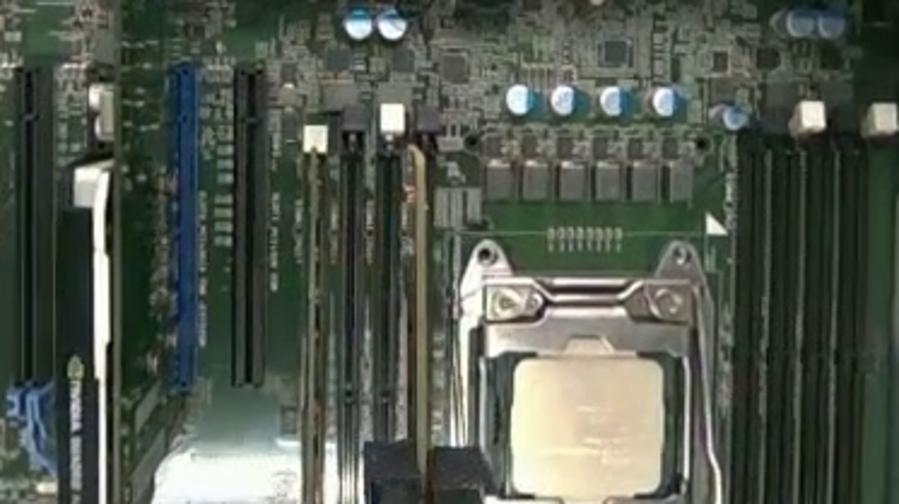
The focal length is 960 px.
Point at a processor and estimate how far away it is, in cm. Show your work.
Pixel: (586, 423)
Edge pixels: (509, 430), (666, 430)
Span in pixels = 666 - 509 = 157 px
Actual span ≈ 4.4 cm
Depth = focal length · actual span / span in pixels = 960 · 4.4 / 157 = 26.9 cm
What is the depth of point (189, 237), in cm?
26.9
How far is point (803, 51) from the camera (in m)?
0.275
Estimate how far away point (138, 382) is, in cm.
21.7
